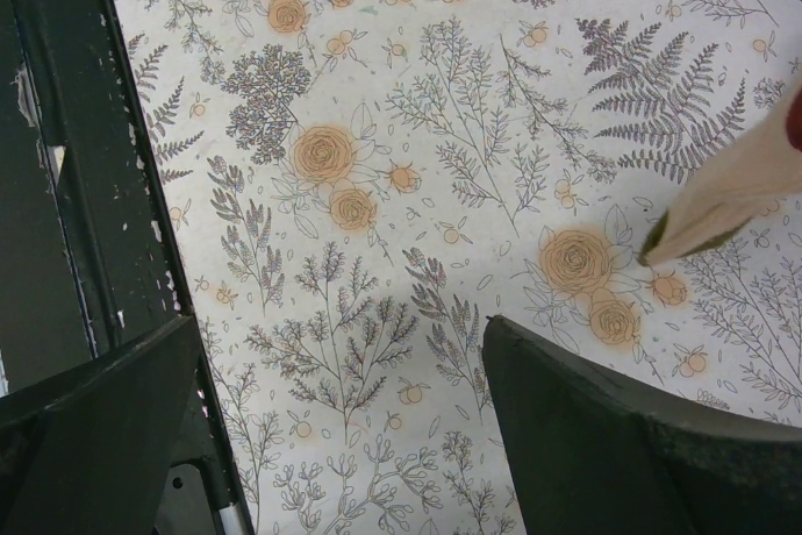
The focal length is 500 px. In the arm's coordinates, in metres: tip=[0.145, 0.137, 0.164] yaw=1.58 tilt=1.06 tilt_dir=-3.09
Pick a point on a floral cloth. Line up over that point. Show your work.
Floral cloth: pixel (429, 151)
Spot straight below the gripper: (358, 343)
Error right in the image ≈ 0.046 m
Error up in the image ≈ 0.123 m
Image right, in the arm's axes = (cos(yaw), sin(yaw)) = (cos(1.58), sin(1.58)) = (-0.009, 1.000)
Image up, in the arm's axes = (-sin(yaw), cos(yaw)) = (-1.000, -0.009)
Move = error right × image right + error up × image up = 0.046 × (-0.009, 1.000) + 0.123 × (-1.000, -0.009) = (-0.123, 0.045) m
Target = tip + move = (0.145, 0.137) + (-0.123, 0.045) = (0.022, 0.182) m
Length of the move = √((-0.123)² + 0.045²) = 0.131 m
Lined up before moving (within 0.02 m)? 0.131 ≥ 0.02, so no
